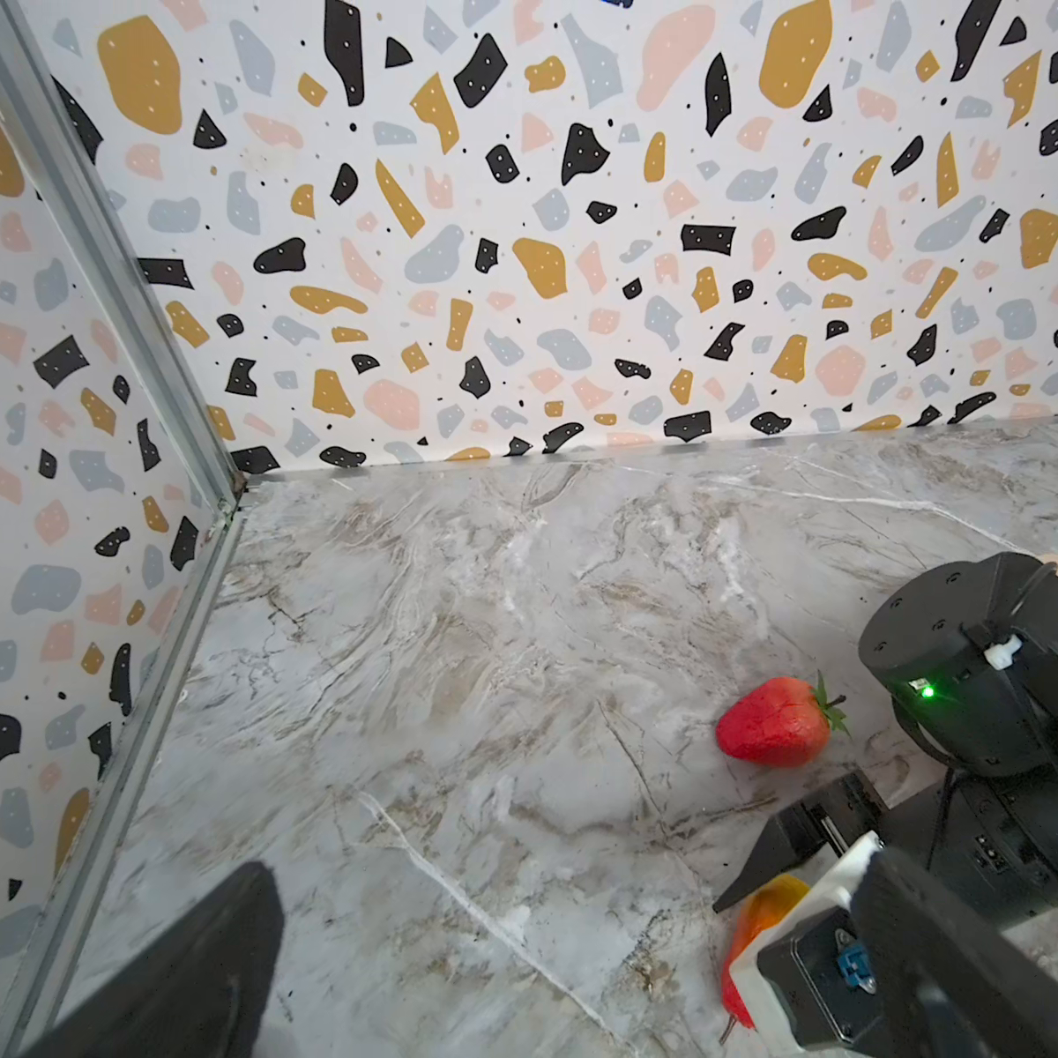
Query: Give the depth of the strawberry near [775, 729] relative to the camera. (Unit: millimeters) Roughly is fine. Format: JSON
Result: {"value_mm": 394}
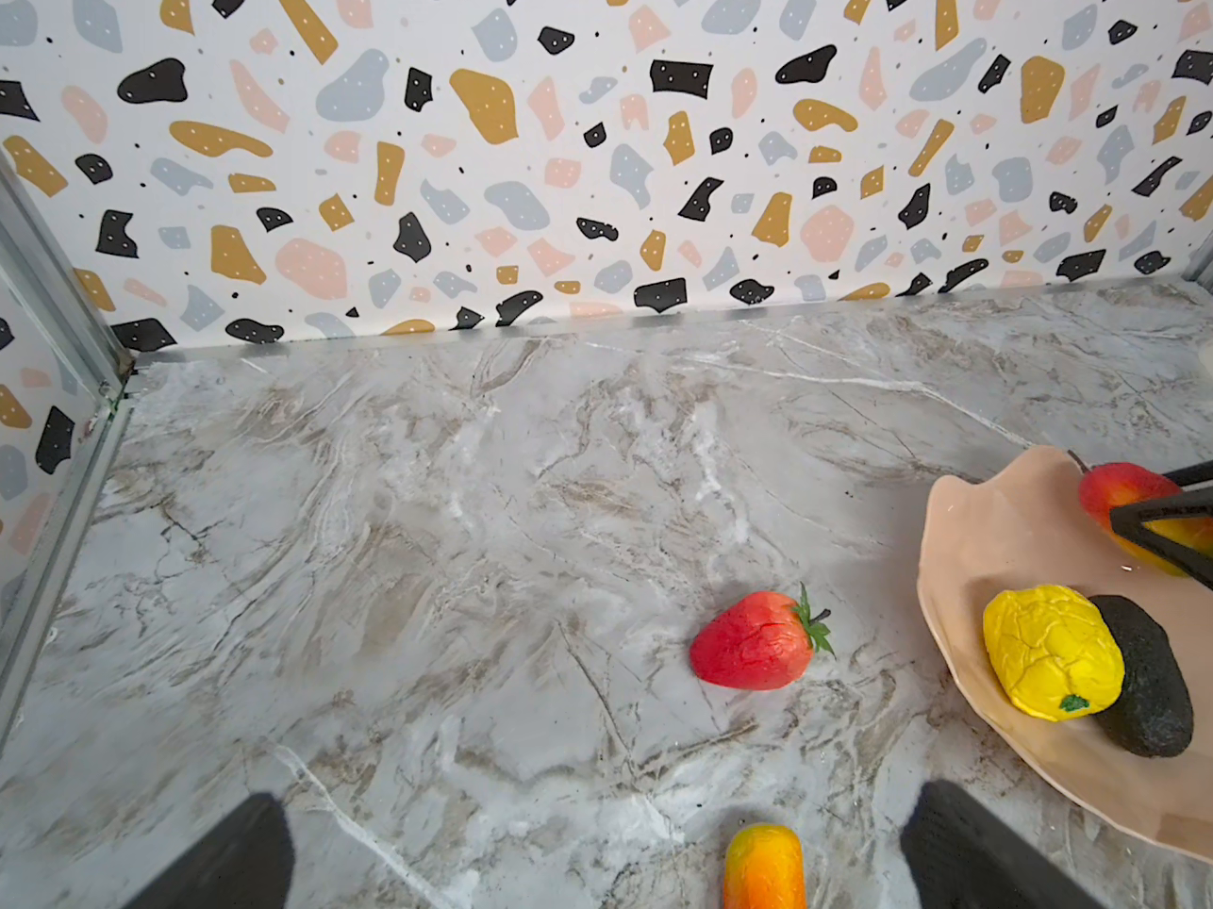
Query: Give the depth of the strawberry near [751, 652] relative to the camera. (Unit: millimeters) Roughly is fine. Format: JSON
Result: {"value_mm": 378}
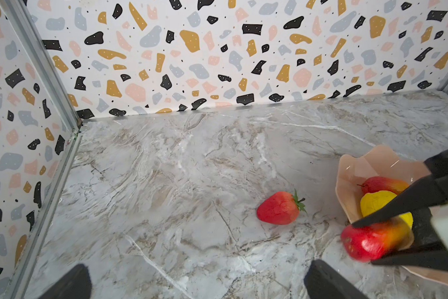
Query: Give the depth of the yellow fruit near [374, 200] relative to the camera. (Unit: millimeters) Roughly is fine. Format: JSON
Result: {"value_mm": 384}
